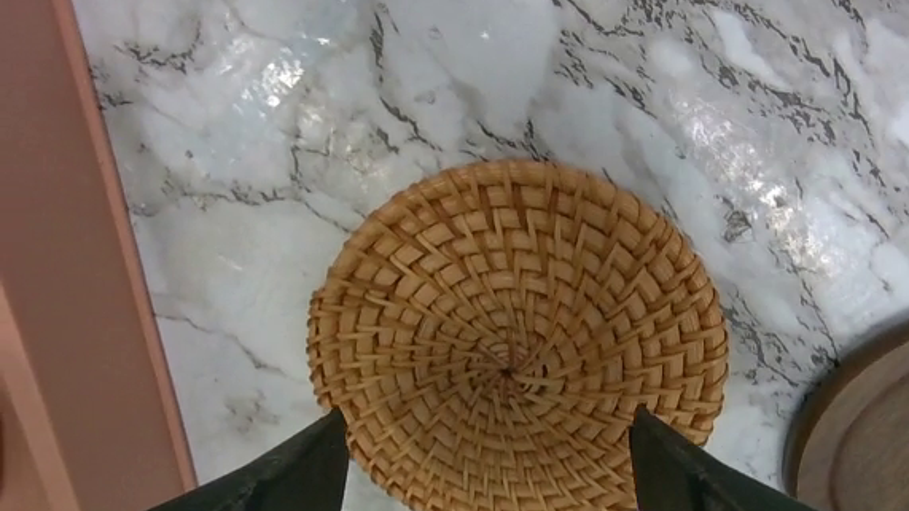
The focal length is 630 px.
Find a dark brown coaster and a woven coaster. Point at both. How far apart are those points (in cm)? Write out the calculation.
Dark brown coaster: pixel (903, 448), depth ≈ 16.0 cm
Woven coaster: pixel (500, 315), depth ≈ 15.7 cm
Gap across the image ≈ 10.9 cm
Depth gap = 16.0 - 15.7 = 0.3 cm
Distance = √(gap across the image² + depth gap²) = √(10.9² + 0.3²) = 10.9 cm
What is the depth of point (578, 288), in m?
0.152
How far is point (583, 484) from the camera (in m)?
0.171
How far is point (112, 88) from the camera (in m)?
0.145
